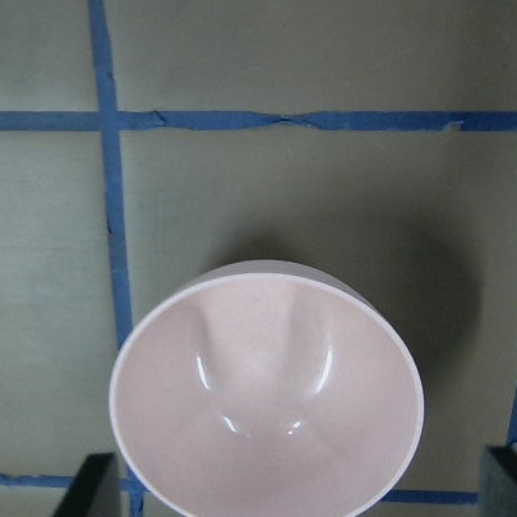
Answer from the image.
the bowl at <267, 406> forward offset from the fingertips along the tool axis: 194 mm
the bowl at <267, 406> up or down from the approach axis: down
